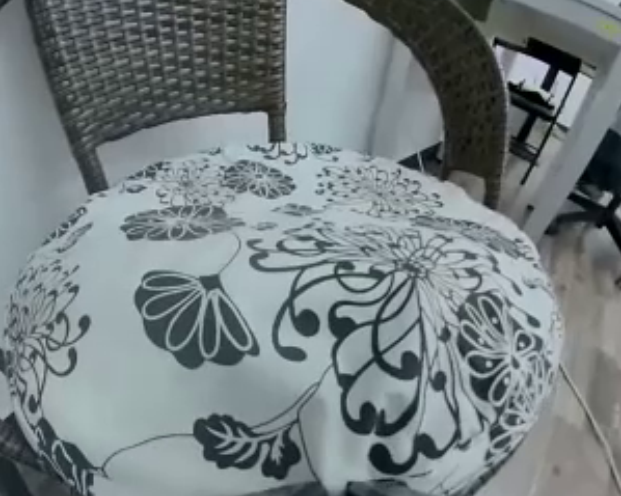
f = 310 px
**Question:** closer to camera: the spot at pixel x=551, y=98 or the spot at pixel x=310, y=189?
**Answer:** The spot at pixel x=310, y=189

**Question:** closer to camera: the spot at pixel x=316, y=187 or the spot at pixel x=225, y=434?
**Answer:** The spot at pixel x=225, y=434

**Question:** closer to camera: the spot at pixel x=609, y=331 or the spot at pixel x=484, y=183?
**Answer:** The spot at pixel x=484, y=183

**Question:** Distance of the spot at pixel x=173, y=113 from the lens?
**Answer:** 33.2 centimetres

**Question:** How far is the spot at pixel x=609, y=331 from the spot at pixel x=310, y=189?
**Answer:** 114.9 centimetres

